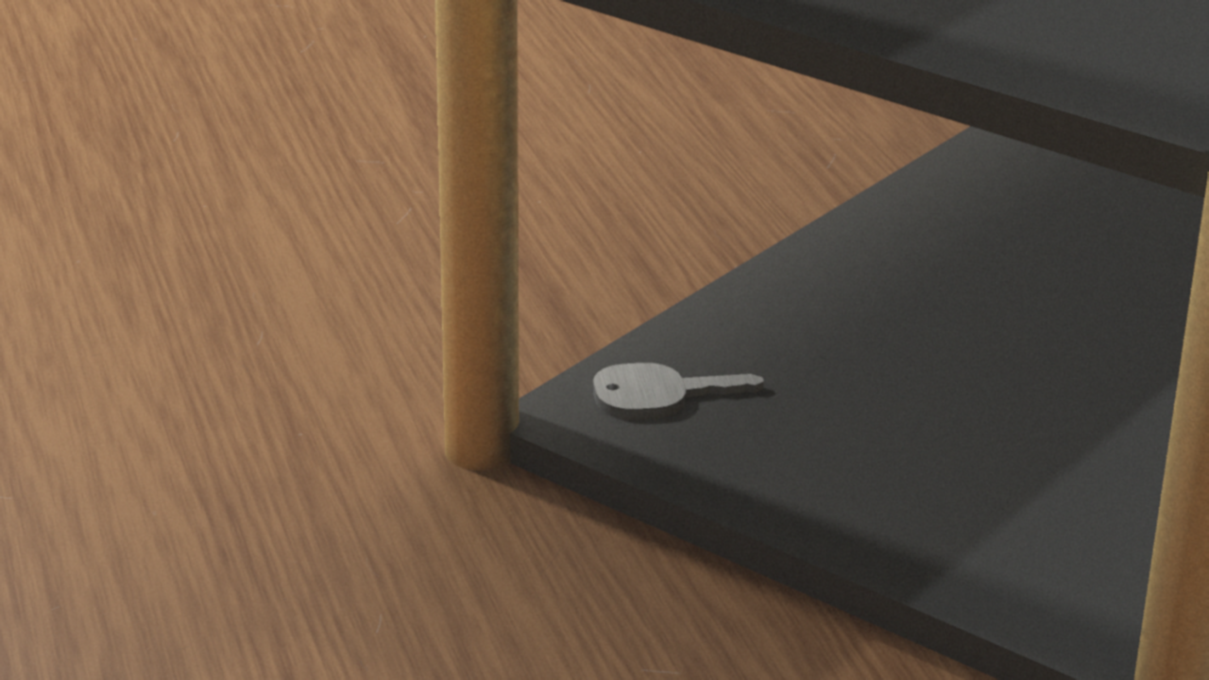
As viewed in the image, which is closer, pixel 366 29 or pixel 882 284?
pixel 882 284

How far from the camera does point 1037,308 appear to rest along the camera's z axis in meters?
0.776

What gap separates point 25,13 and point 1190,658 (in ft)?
2.014

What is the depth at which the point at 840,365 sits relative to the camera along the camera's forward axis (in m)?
0.742

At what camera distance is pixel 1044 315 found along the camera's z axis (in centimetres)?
77.1

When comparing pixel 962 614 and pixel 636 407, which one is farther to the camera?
pixel 636 407

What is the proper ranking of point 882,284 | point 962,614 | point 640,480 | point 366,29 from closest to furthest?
point 962,614 → point 640,480 → point 882,284 → point 366,29

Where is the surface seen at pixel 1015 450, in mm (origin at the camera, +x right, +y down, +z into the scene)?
(117, 32, 700)

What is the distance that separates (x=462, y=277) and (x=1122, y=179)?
0.289 metres

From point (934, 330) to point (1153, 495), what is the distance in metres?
0.106

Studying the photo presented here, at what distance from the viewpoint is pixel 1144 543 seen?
0.659 meters

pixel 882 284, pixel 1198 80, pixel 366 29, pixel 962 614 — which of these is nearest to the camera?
pixel 1198 80

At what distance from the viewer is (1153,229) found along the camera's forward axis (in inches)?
32.50

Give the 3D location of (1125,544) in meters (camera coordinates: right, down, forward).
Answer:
(0.140, 0.055, 0.659)

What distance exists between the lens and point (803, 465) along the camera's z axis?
692mm

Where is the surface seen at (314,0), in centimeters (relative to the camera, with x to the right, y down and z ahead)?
(-12.1, -14.2, 102.7)

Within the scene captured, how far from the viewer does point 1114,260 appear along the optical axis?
2.643 feet

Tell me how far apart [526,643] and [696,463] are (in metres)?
0.086

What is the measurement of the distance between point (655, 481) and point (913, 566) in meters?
0.079

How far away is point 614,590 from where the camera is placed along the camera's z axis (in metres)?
0.655

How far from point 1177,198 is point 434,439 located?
28.9 centimetres

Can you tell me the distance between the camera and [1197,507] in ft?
1.808
